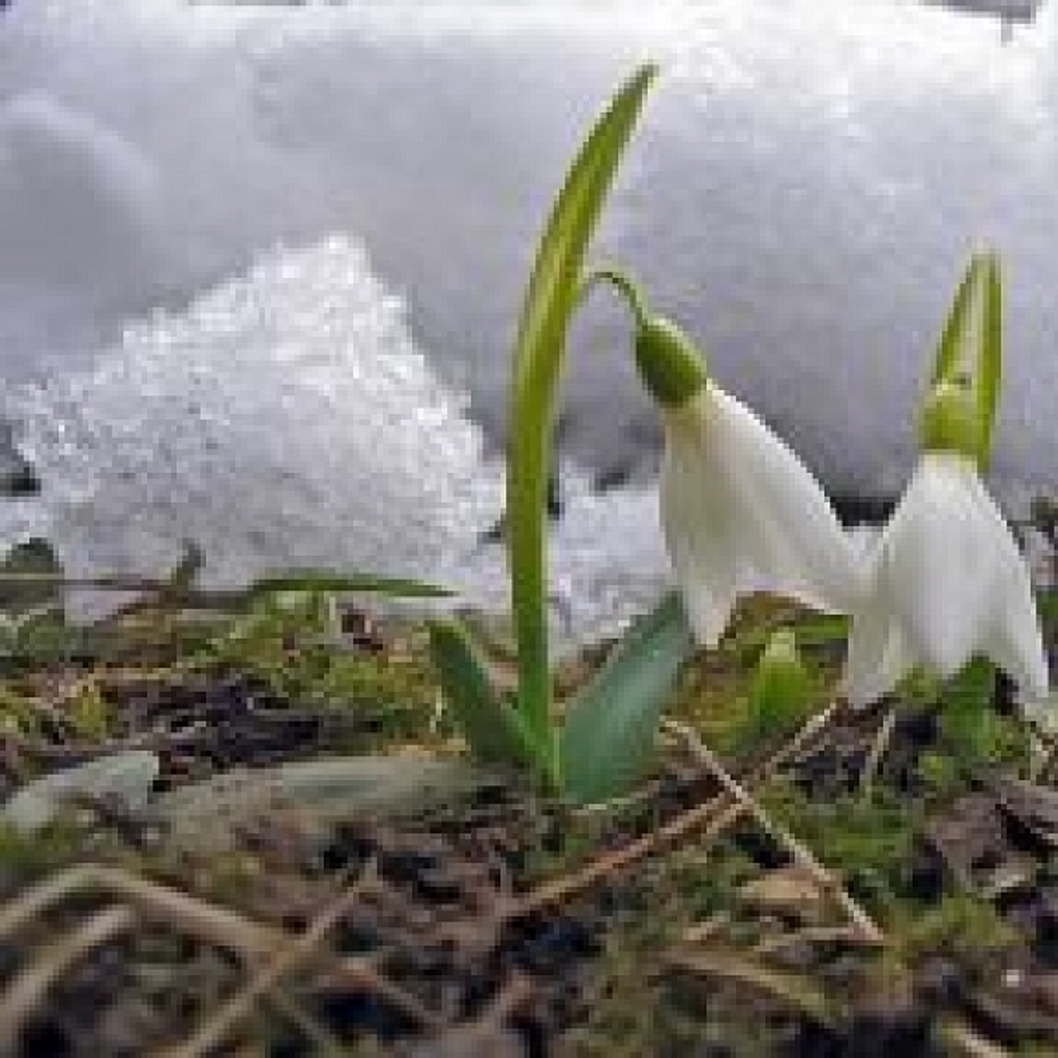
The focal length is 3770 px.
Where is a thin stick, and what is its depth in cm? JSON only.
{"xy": [663, 832], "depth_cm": 35.3}
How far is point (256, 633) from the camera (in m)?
0.428
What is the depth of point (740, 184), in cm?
53.5
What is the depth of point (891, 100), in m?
0.543
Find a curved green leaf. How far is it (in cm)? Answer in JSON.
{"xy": [545, 381], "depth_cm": 36.4}
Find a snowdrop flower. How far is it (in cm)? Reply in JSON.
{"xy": [735, 497], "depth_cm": 36.4}
